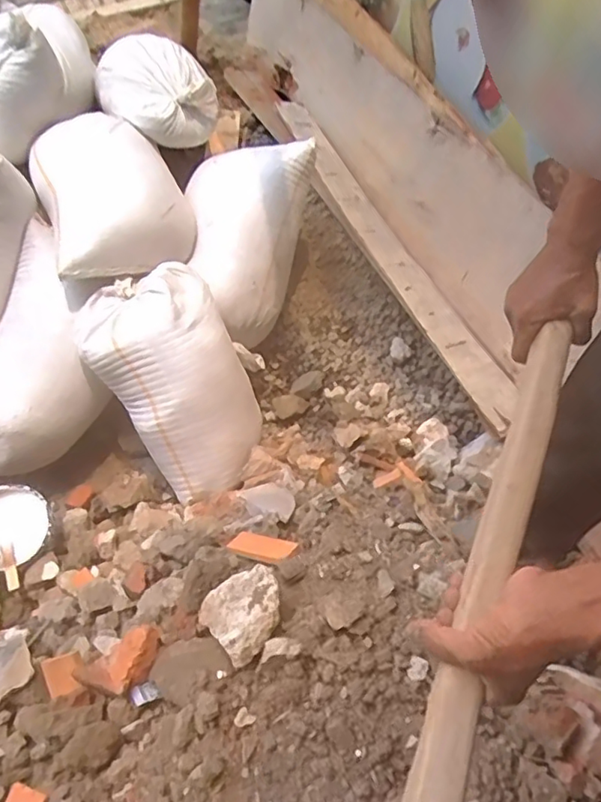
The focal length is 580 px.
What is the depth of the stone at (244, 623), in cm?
81.4
